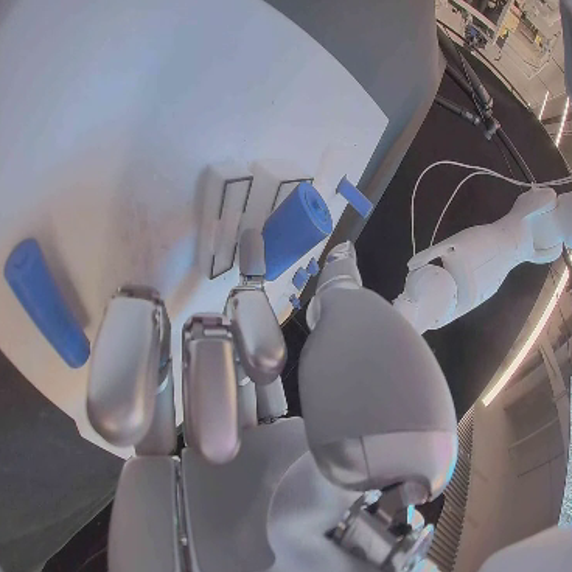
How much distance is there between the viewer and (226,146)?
3.55 inches

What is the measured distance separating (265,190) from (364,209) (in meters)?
0.14

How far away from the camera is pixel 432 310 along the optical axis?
284 millimetres

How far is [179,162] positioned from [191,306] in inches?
3.43

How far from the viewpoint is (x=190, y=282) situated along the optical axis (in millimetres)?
125

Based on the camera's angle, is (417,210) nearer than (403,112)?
No

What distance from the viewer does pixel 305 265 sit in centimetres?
30.1

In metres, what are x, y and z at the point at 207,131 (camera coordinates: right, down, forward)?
(-0.033, -0.053, 0.077)

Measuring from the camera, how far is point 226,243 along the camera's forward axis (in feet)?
0.39

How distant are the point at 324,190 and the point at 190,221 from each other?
0.484ft

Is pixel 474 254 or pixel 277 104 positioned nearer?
pixel 277 104

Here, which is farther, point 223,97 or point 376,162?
point 376,162

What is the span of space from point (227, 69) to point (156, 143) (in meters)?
0.04

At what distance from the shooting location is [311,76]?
101 mm

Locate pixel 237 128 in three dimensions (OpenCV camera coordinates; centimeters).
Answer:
(-2.3, -6.0, 8.8)

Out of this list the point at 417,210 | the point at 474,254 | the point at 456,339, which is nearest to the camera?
the point at 474,254

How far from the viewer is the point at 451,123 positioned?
45.0 cm

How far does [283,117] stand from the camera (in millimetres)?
106

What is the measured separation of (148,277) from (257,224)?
68mm

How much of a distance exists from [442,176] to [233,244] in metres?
0.70

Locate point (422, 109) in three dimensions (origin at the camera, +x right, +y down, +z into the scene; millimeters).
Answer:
(325, -346, 378)

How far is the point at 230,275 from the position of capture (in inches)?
6.36

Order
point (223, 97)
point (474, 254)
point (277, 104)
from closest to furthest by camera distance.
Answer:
1. point (223, 97)
2. point (277, 104)
3. point (474, 254)
